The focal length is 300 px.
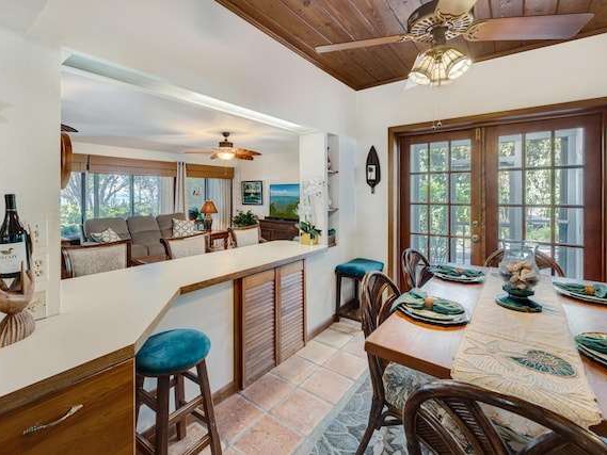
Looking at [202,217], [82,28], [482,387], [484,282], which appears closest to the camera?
[482,387]

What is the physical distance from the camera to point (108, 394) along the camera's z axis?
96cm

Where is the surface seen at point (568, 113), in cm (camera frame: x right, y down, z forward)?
(234, -101, 273)

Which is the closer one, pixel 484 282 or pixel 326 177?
pixel 484 282

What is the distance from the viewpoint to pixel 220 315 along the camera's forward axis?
204 cm

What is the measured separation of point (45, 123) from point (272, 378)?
2.12 metres

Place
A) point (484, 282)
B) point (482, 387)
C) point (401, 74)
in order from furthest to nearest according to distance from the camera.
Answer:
point (401, 74), point (484, 282), point (482, 387)

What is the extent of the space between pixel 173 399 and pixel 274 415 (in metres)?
0.64

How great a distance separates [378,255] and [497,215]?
4.19 ft

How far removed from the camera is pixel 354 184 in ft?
12.2

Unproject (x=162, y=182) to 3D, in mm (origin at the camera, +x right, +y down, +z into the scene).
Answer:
(-3166, -1001, 6703)

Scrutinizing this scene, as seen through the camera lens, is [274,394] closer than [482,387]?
No

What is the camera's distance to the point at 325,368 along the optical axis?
2.49 metres

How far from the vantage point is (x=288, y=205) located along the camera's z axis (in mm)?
6635

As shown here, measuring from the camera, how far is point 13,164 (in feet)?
3.81

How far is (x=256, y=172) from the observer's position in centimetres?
736

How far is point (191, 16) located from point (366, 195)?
99.5 inches

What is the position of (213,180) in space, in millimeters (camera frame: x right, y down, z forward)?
(-2312, -1202, 7712)

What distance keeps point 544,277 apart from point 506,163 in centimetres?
135

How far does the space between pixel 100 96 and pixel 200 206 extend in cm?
469

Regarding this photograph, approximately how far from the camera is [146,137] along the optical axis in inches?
194

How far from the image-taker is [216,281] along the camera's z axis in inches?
72.1

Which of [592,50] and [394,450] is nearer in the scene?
[394,450]
